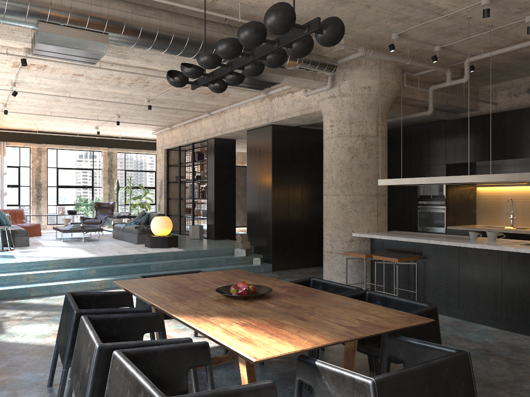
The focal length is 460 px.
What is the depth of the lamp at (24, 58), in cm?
662.7
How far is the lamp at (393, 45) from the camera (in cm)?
639.2
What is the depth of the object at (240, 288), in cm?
351.0
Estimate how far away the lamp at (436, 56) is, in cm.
690.2
